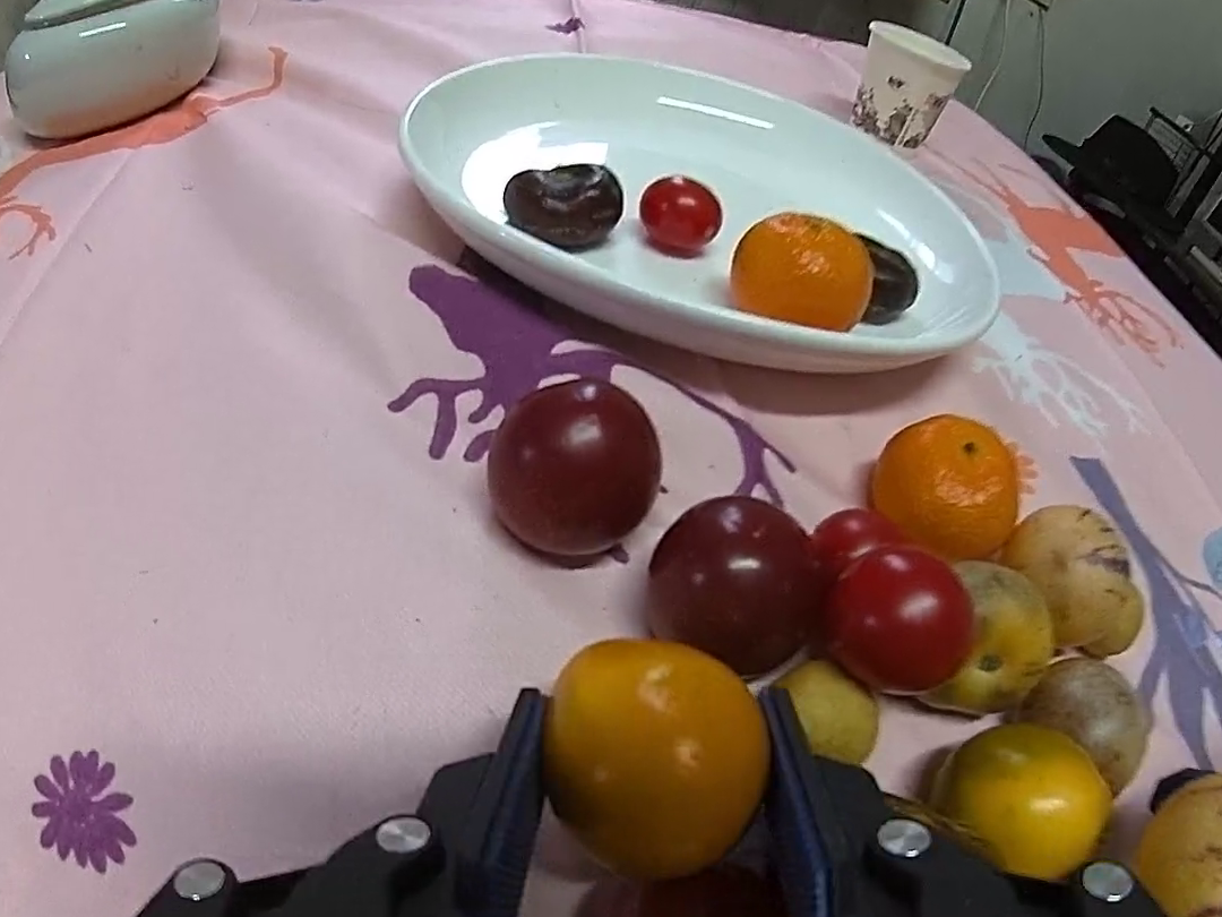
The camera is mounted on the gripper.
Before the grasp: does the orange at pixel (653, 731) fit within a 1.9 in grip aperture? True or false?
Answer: True
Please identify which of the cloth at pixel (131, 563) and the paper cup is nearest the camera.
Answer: The cloth
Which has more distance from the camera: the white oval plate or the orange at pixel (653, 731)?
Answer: The white oval plate
